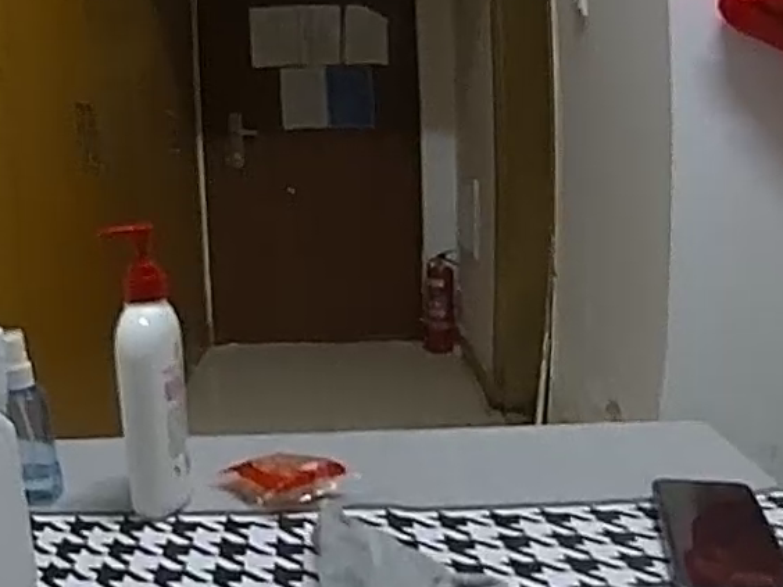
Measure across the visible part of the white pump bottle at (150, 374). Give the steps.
Actual size: about 20.0 cm
Opposite edges: (138, 226), (162, 517)
Size in pixels = sqrt((162 - 138)^2 + (517 - 226)^2) = 292 px
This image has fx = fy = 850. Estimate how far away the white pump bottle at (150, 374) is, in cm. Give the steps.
Distance = focal length * actual size / size in pixels = 850 * 20.0 / 292 = 58.2 cm
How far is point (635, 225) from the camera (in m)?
1.56
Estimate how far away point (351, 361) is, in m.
3.86
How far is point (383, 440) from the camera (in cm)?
71.4
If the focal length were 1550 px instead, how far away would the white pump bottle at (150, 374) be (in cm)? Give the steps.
Distance = focal length * actual size / size in pixels = 1550 * 20.0 / 292 = 106.2 cm
